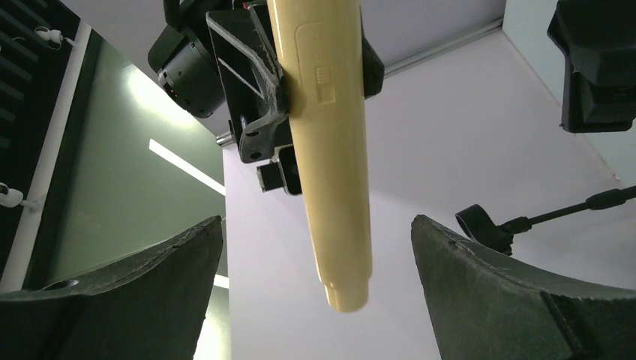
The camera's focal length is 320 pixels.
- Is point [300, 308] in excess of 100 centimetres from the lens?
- no
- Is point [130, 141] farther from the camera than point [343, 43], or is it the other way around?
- point [130, 141]
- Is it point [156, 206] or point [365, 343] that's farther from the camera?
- point [156, 206]
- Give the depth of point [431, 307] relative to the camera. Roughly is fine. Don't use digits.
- twelve centimetres
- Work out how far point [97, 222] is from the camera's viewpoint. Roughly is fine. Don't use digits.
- one hundred fifty centimetres
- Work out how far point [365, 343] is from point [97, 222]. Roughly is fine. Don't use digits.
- one hundred forty centimetres
